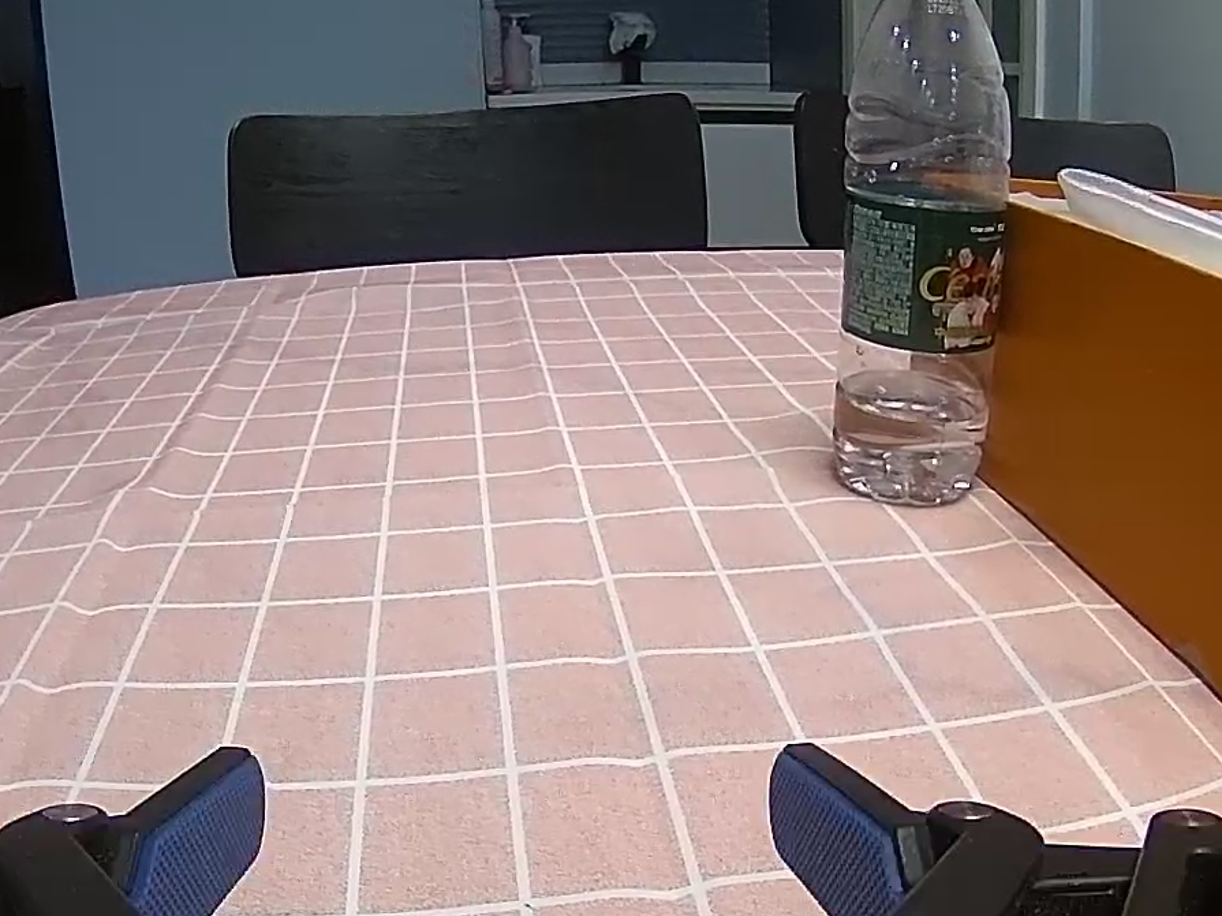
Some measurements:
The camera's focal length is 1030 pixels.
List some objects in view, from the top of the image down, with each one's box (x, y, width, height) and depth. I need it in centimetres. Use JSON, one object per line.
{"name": "black chair", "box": [793, 91, 384, 157], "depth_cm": 82.6}
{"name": "black chair", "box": [228, 93, 479, 183], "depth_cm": 81.3}

